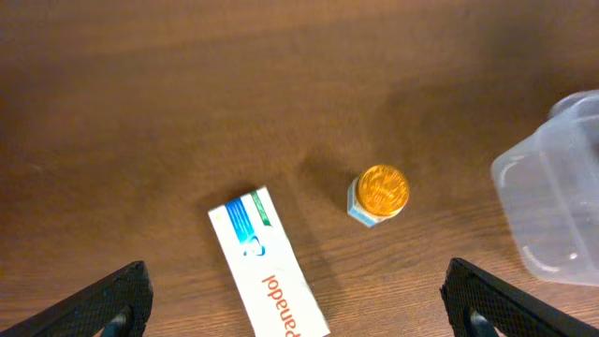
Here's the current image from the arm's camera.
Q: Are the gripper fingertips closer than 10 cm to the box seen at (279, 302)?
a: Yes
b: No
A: b
